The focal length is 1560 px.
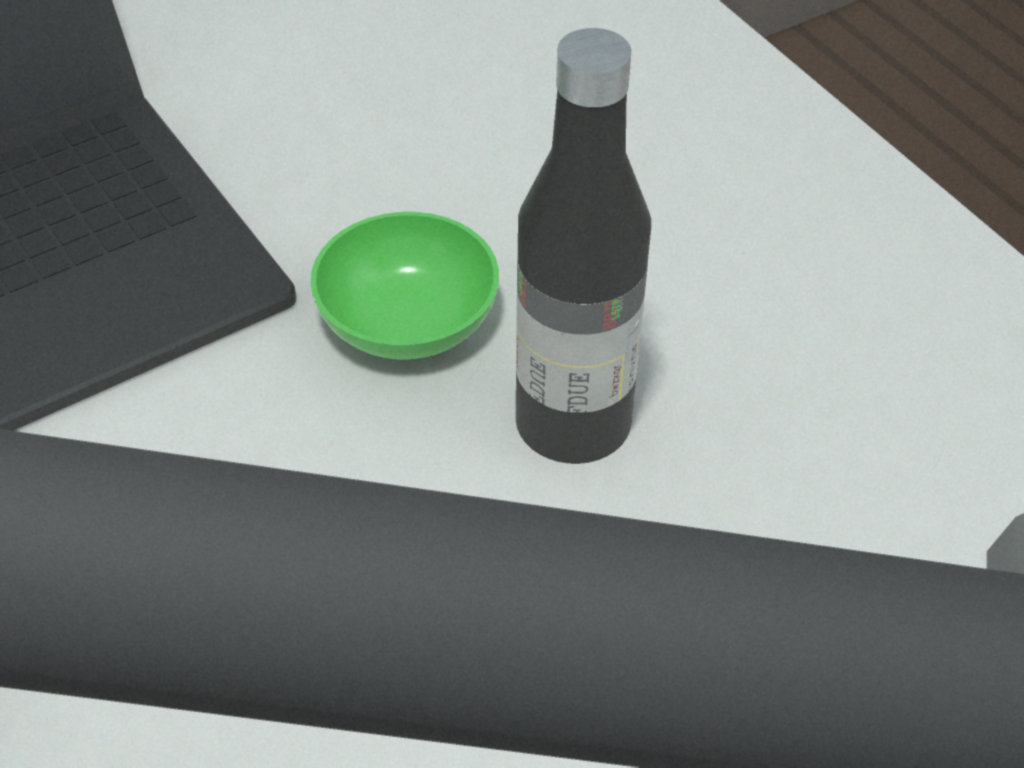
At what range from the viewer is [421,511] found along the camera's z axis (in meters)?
0.339

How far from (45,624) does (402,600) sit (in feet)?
0.241

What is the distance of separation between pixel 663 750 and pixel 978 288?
58.7cm

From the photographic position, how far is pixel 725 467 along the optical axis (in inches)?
30.71

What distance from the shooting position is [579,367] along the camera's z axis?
2.382 feet

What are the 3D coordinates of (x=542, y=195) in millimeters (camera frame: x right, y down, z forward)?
(13, -82, 673)

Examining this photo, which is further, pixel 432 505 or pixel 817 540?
pixel 817 540

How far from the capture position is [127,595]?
32.0 centimetres

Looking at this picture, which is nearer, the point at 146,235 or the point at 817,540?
the point at 817,540

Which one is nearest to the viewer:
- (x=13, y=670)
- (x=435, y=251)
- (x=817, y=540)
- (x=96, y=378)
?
(x=13, y=670)

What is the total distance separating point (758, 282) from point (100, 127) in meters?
0.401

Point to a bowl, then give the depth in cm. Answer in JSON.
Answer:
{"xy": [405, 284], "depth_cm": 85.8}

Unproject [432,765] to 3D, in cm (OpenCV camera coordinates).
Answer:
(-3.4, 16.5, 67.1)

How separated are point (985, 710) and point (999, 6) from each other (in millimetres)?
1996

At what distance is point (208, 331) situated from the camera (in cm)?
82.5

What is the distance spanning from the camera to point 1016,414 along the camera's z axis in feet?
2.639

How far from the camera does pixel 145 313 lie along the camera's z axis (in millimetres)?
831

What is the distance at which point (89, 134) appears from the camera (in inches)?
36.47
